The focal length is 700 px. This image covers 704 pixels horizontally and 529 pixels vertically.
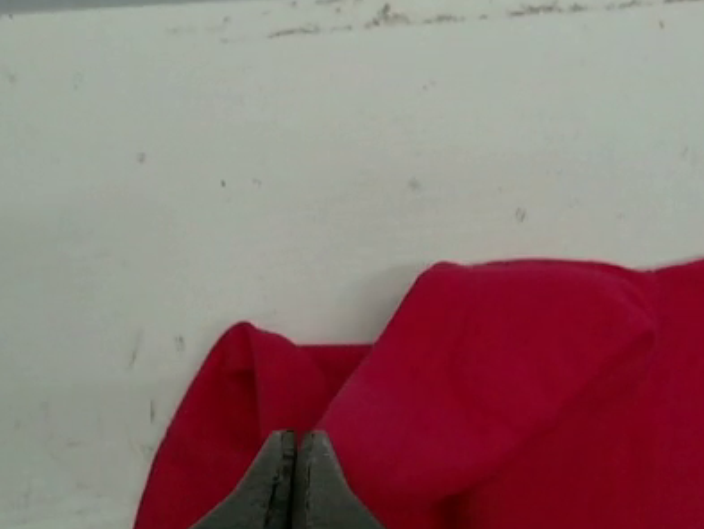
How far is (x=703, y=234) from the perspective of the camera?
0.955 feet

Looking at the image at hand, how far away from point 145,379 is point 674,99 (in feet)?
0.837

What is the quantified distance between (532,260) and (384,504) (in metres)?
0.116

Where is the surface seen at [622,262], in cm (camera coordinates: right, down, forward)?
(10.8, 0.0, 28.0)

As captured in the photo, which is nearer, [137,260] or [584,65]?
[137,260]

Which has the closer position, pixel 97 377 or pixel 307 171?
pixel 97 377

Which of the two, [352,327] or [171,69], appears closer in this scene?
[352,327]

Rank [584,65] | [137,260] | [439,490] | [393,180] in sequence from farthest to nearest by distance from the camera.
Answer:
[584,65], [393,180], [137,260], [439,490]

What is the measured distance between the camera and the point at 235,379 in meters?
0.235

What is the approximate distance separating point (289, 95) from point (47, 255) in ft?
0.375

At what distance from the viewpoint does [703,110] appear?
318 mm

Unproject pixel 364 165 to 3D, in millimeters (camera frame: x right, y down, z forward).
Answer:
(5, -39, 283)

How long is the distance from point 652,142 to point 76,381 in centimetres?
25.2

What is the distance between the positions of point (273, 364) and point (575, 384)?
0.099 m

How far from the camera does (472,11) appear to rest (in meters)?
0.323

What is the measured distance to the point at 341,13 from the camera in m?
0.313

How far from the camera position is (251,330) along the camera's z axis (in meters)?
0.241

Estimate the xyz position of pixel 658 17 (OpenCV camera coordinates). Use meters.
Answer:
(0.143, -0.115, 0.337)

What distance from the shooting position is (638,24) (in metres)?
0.334

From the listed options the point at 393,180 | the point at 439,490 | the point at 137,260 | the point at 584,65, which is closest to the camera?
the point at 439,490

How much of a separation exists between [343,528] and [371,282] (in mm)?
175

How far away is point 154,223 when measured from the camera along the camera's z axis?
0.855ft

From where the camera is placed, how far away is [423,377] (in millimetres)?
219
